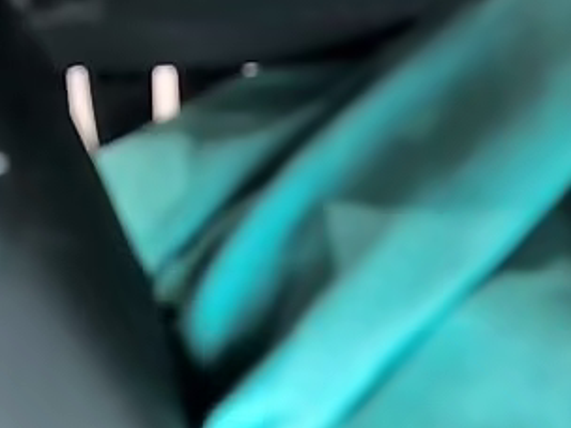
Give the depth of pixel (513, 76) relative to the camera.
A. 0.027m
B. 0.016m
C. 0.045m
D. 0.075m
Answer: D
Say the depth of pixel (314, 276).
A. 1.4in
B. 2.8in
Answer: B
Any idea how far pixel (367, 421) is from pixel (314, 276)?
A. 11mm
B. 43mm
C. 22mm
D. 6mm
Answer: C
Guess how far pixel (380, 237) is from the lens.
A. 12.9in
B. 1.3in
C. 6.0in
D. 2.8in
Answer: D
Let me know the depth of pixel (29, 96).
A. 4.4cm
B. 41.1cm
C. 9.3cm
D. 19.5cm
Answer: A
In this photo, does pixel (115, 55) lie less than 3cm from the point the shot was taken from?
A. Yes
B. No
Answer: B
